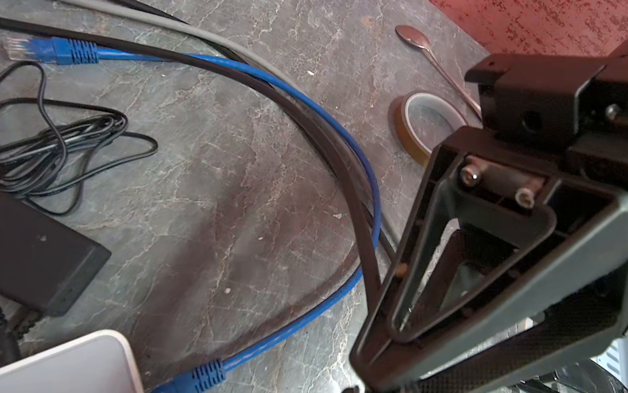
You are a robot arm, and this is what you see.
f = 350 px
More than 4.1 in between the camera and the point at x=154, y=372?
yes
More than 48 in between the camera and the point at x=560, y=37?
no
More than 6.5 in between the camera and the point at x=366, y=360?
no
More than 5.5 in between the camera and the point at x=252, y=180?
yes
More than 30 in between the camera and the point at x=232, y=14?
no
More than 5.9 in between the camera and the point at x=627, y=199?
no
